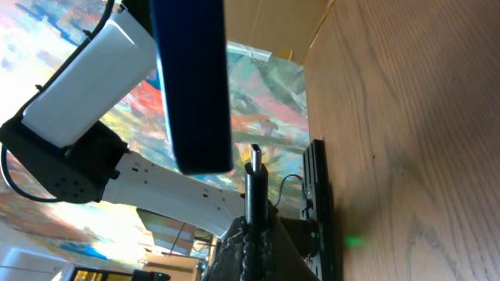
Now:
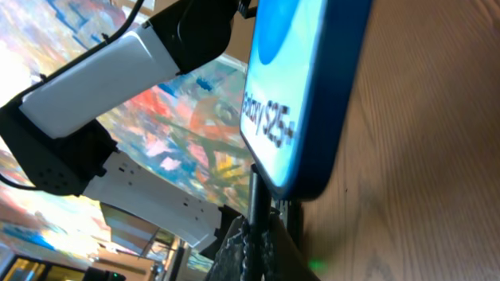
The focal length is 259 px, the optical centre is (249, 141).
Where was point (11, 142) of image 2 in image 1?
[22, 157]
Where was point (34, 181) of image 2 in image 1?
[53, 193]
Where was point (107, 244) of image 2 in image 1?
[152, 248]
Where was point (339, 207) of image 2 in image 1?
[368, 175]
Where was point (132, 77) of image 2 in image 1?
[119, 68]
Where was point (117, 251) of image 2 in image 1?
[162, 253]
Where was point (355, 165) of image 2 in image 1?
[379, 127]
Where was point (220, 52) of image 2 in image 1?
moved
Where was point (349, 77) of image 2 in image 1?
moved
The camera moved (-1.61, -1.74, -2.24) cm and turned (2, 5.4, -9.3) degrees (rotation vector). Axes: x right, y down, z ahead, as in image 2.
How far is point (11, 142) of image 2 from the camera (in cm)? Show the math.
Match in image 1: (22, 157)
Lens distortion: small
Corrected for the turn = (22, 157) rotated by (-2, -5.4, 9.3) degrees = (-26, 125)
Disparity in x = -26 − 11 = -37 px
Pixels from centre = -26 − 249 = -275 px
Depth = (focal length × move right − pixels from centre × move ahead) ÷ disparity = (259 × (-1.61) − (-275) × (-2.24)) ÷ (-37) = (-416.99 − 616) ÷ (-37) = -1032.99 ÷ (-37) = 27.9 cm
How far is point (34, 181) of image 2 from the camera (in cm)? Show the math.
Match in image 1: (53, 193)
Lens distortion: small
Corrected for the turn = (53, 193) rotated by (-2, -5.4, 9.3) degrees = (3, 170)
Disparity in x = 3 − 34 = -31 px
Pixels from centre = 3 − 249 = -246 px
Depth = (focal length × move right − pixels from centre × move ahead) ÷ disparity = (259 × (-1.61) − (-246) × (-2.24)) ÷ (-31) = (-416.99 − 551.04) ÷ (-31) = -968.03 ÷ (-31) = 31.2 cm
